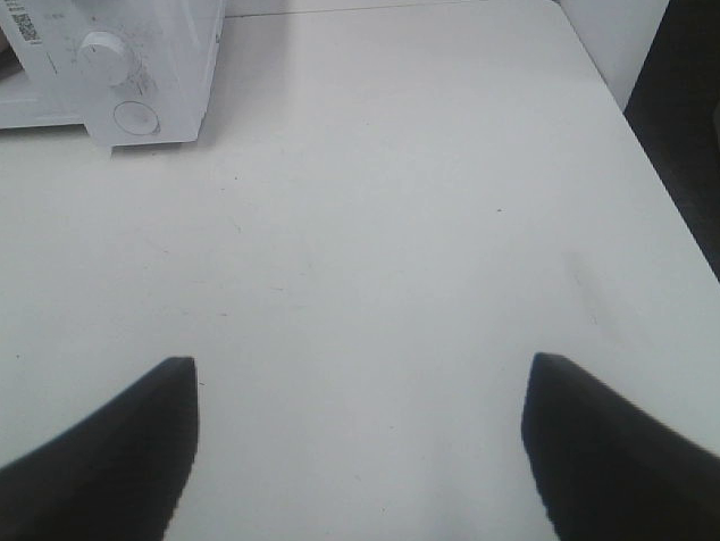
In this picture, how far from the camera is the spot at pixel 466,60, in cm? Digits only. 60.5
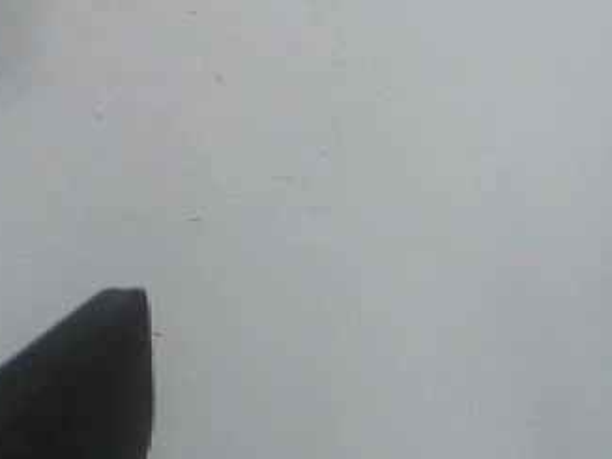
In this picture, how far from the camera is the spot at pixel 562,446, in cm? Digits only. 35.3
